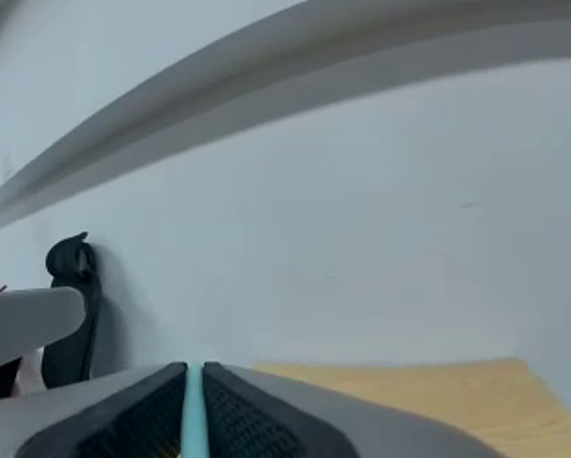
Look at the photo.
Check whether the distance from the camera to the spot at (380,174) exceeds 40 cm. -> Yep.
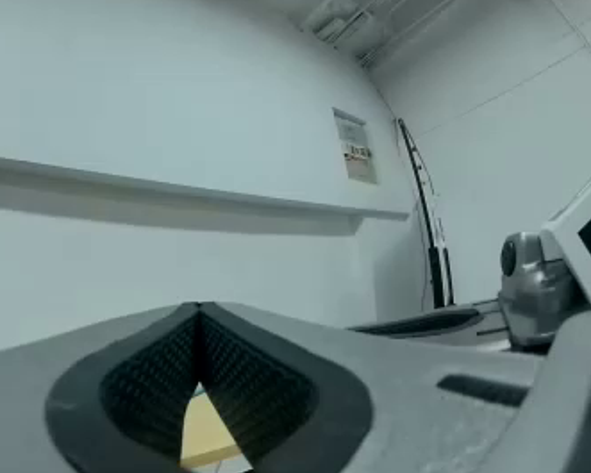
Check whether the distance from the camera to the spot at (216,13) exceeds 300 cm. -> Nope.
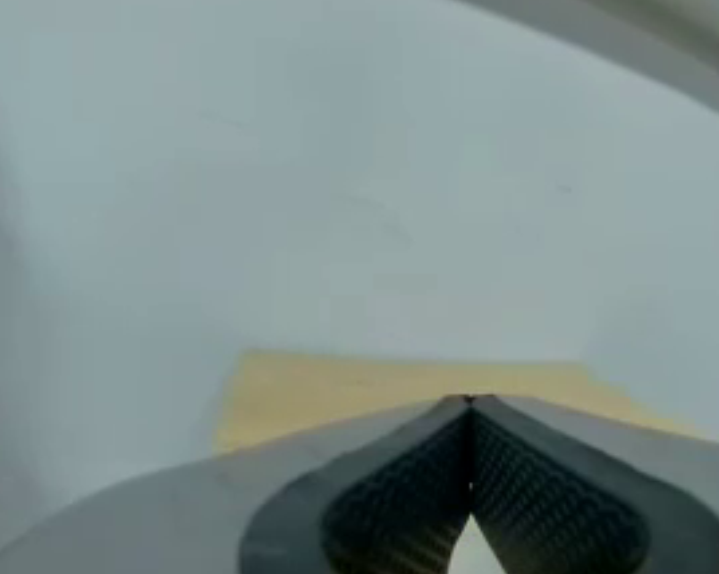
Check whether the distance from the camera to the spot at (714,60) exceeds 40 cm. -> Yep.
